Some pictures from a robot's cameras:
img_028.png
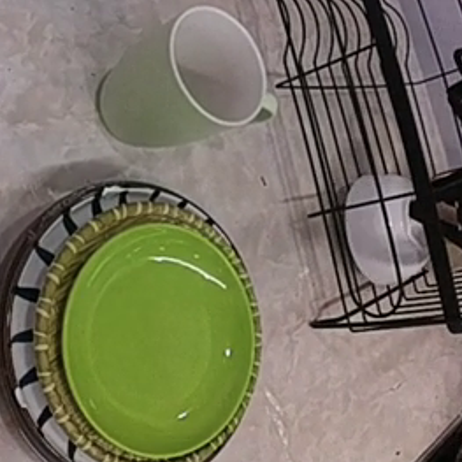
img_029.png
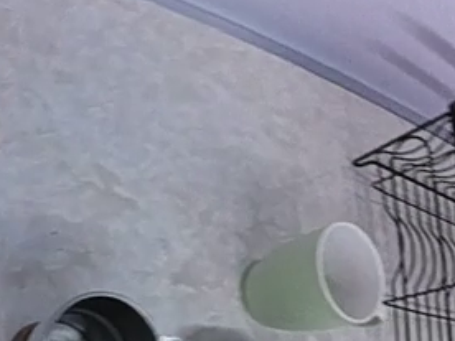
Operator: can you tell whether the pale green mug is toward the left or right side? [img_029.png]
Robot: right
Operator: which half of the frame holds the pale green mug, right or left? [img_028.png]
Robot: left
